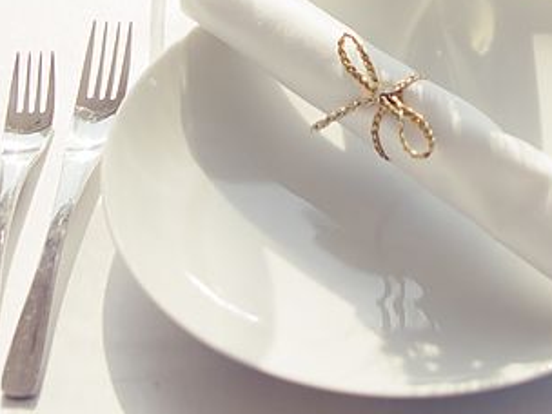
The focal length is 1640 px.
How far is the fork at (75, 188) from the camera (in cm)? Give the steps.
Endpoints: (117, 23), (21, 403)
Real size ≈ 17.6 cm
Size in pixels = √((117 - 21)² + (403 - 23)²) = 392 px
Distance = focal length · real size / size in pixels = 1640 · 17.6 / 392 = 73.6 cm
